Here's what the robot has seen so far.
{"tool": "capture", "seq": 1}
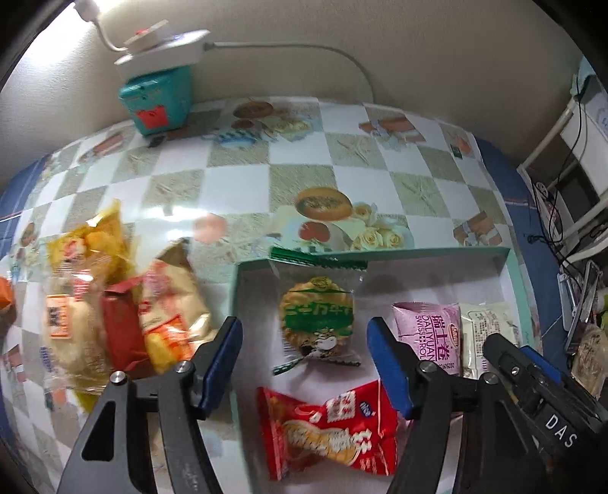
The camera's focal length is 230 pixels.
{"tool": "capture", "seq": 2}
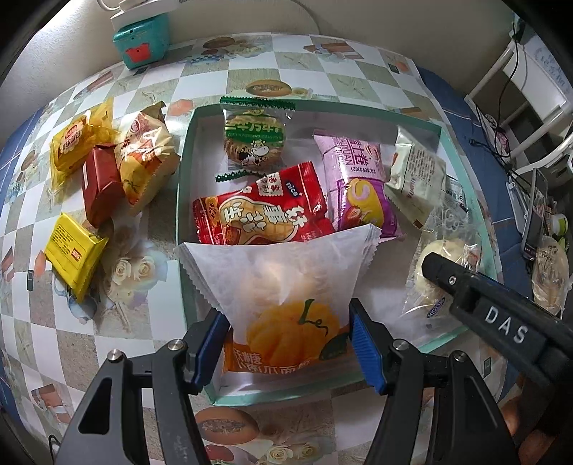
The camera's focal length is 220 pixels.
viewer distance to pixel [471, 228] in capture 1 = 22.8 centimeters.
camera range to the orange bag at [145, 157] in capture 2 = 12.8 centimeters.
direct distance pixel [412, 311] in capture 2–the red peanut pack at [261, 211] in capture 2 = 13.2 centimeters.
